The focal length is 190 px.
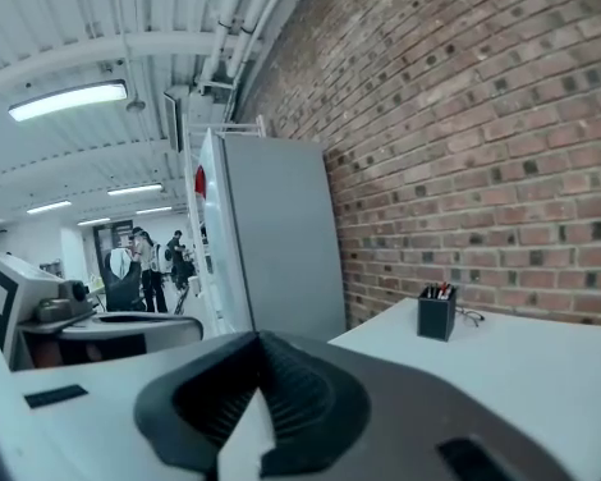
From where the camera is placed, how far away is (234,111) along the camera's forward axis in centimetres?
184.1

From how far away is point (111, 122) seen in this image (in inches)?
58.12

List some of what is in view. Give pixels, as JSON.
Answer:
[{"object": "black pen holder", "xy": [435, 315]}, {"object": "desktop", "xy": [517, 371]}]

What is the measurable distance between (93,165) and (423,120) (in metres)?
4.179

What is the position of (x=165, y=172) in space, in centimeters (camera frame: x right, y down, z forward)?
(-251.1, -131.3, 295.2)

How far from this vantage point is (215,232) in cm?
76.3

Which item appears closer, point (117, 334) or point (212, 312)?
point (117, 334)

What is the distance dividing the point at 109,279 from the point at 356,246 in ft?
7.956

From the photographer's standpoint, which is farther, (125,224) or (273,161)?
(125,224)

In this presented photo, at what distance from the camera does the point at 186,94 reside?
1435 millimetres

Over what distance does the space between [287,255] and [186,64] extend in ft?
6.888

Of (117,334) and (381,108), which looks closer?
(117,334)

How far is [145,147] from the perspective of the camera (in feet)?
7.171

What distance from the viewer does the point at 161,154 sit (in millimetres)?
2524

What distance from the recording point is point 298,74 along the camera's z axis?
0.993m

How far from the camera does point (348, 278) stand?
1038mm

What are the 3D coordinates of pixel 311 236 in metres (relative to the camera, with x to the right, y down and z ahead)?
(0.049, -0.020, 0.870)

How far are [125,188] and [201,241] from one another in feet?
10.378
